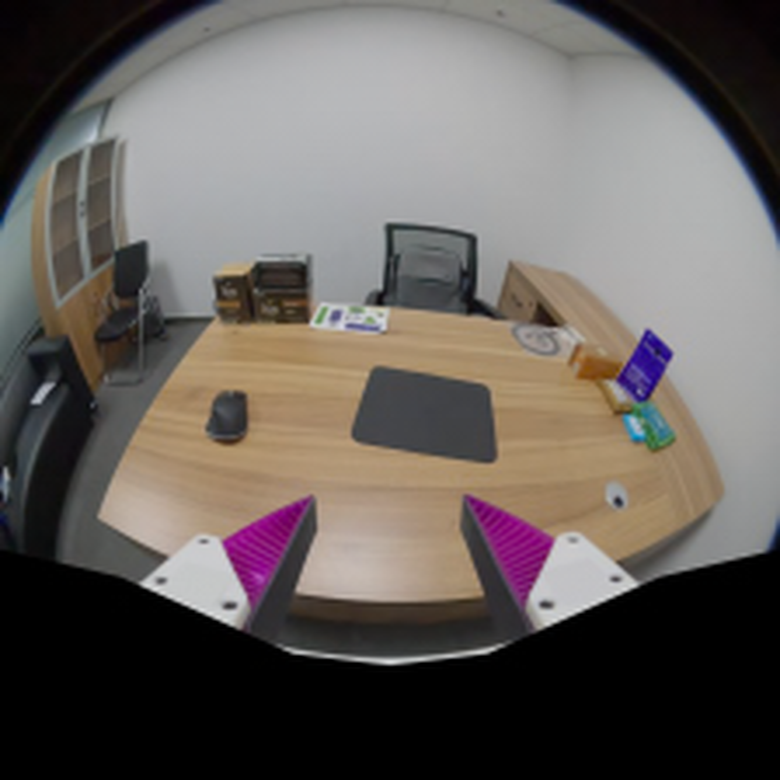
Operator: Sanity check: how long is the dark mouse mat at x=423, y=412 really?
Robot: 25.8cm
Operator: Judging from the image, how far is the dark mouse mat at x=423, y=412 from the office chair at x=426, y=266?
Robot: 80.3cm
Operator: Need to know the nearer one: the dark mouse mat at x=423, y=412 or the office chair at x=426, y=266.
Robot: the dark mouse mat
